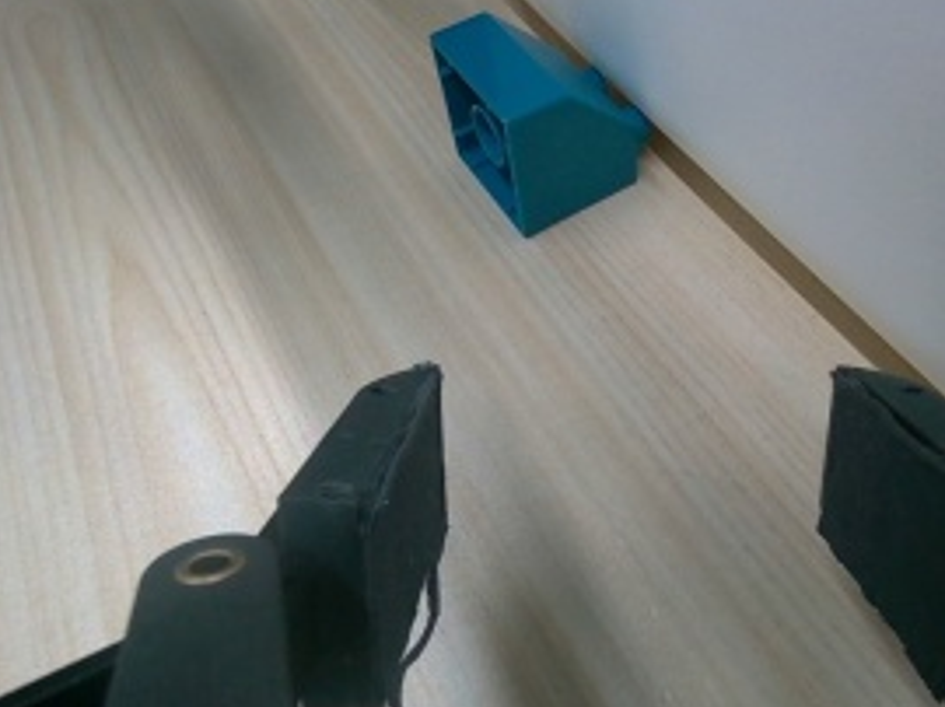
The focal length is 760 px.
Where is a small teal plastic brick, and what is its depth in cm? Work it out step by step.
Pixel: (547, 134)
Opposite edges: (460, 22), (600, 197)
Size in pixels = √((600 - 460)² + (197 - 22)²) = 224 px
Real size ≈ 4.5 cm
Depth = focal length × real size / size in pixels = 760 × 4.5 / 224 = 15.3 cm
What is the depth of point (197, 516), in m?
0.134
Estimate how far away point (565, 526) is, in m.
0.129
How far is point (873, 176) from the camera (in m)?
0.112
